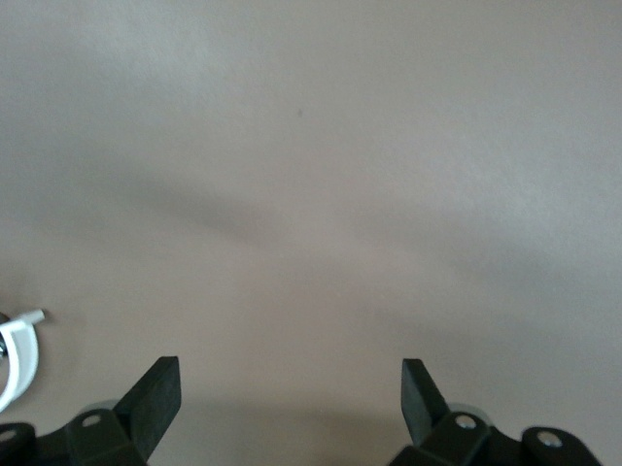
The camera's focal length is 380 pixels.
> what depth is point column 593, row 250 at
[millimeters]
331 millimeters
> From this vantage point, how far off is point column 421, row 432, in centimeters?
12.2 centimeters
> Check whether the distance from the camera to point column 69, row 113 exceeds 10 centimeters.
yes
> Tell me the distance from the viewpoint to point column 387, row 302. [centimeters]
34.8 centimeters
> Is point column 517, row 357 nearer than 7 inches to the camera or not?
no
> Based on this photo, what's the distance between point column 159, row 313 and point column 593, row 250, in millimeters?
399 millimeters
